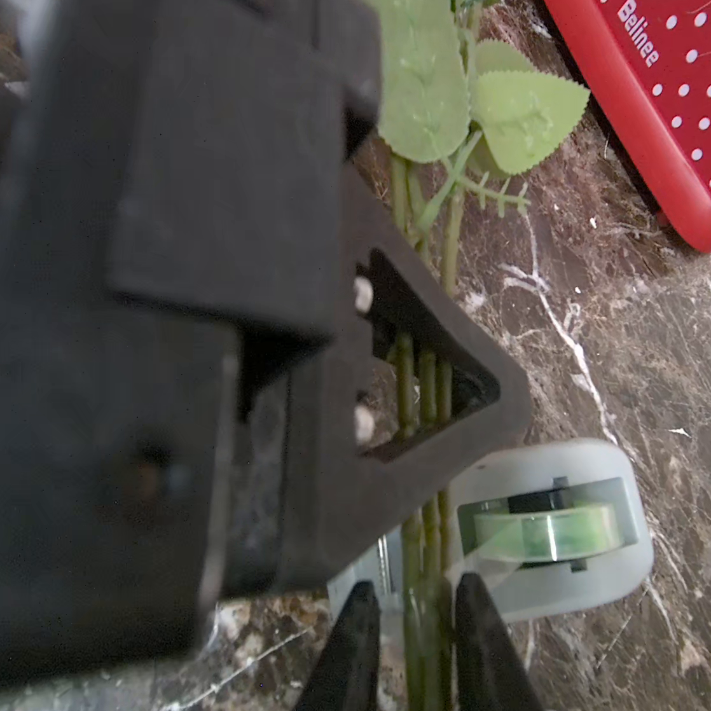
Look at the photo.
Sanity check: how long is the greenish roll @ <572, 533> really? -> 47 mm
